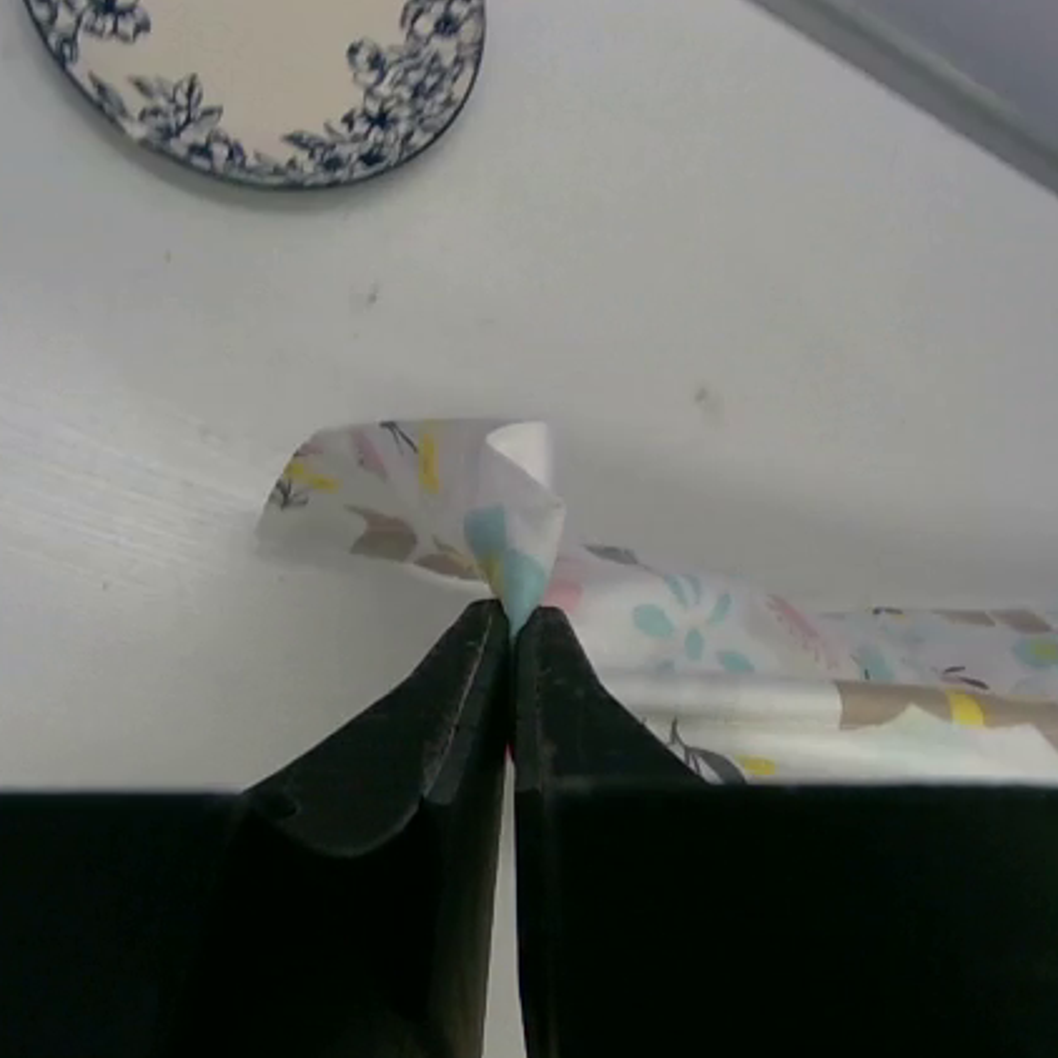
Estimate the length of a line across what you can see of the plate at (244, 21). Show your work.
Real span ~ 20.6 cm
Opposite edges: (41, 40), (482, 40)
Apparent span = 482 - 41 = 441 px
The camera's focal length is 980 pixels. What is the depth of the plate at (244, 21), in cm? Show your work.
Depth = focal length * real span / apparent span = 980 * 20.6 / 441 = 45.8 cm
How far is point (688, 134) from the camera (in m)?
0.569
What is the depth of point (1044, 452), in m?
0.646
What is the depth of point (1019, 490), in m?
0.633
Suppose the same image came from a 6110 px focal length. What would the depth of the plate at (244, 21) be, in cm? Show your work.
Depth = focal length * real span / apparent span = 6110 * 20.6 / 441 = 285.4 cm
